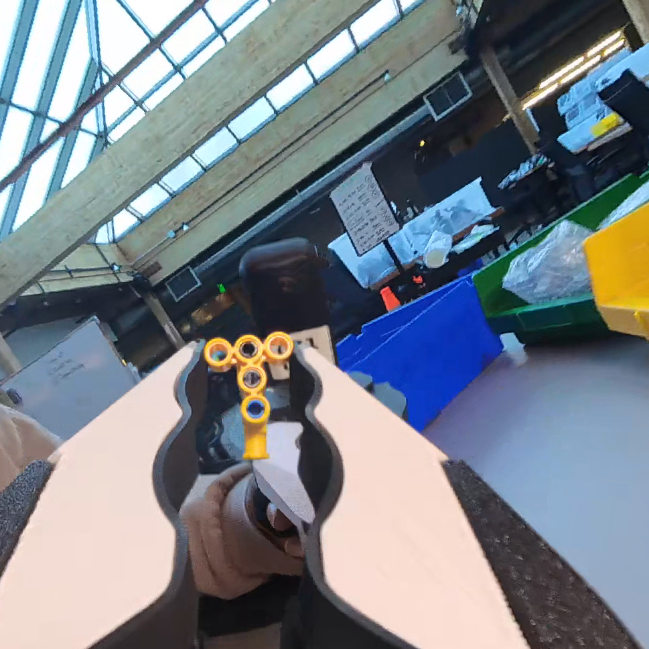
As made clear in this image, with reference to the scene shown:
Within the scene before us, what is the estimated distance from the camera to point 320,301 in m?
0.310

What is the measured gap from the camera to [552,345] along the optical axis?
62.3cm

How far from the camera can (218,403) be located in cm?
24.6

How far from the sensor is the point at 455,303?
663mm

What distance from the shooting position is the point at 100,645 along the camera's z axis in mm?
56

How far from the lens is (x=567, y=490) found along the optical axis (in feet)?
1.095

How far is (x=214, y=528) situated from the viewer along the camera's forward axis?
371mm

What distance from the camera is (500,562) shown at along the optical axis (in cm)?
7.5

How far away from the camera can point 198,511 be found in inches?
14.97
